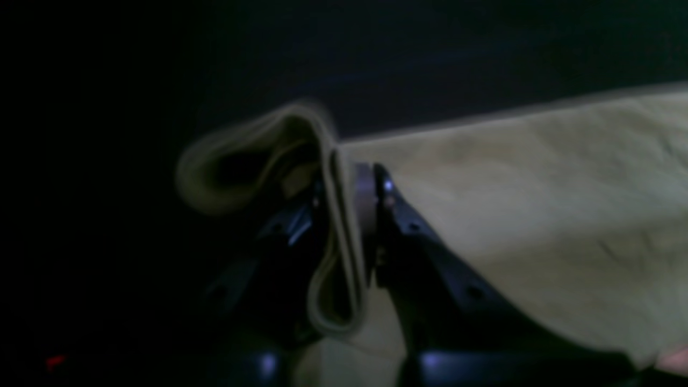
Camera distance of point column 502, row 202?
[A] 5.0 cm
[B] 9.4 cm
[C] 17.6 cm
C
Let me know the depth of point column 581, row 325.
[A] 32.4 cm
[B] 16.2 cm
B
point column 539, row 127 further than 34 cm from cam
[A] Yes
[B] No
B
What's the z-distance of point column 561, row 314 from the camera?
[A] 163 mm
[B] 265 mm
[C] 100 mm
A
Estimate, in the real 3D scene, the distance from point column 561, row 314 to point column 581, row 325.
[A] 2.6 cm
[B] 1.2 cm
B
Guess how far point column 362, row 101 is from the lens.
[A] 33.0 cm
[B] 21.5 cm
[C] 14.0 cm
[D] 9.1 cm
B
